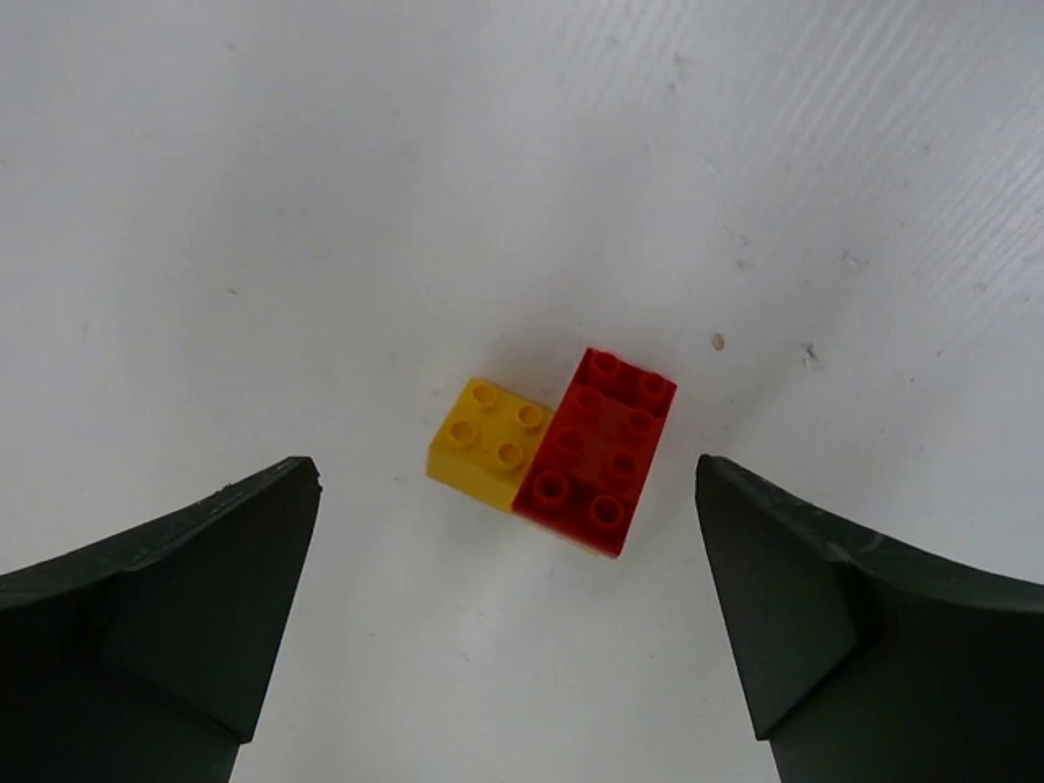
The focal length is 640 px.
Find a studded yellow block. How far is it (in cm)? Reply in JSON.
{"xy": [483, 447], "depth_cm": 20.0}
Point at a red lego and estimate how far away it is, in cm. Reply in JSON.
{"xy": [584, 480], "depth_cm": 17.8}
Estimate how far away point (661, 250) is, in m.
0.189
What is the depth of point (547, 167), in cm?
18.8
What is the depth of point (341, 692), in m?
0.320
